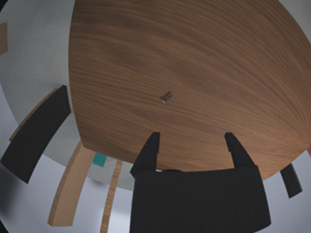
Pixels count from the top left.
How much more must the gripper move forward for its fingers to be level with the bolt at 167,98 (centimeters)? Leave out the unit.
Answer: 9.6
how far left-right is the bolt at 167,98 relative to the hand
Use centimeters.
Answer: left by 3.5
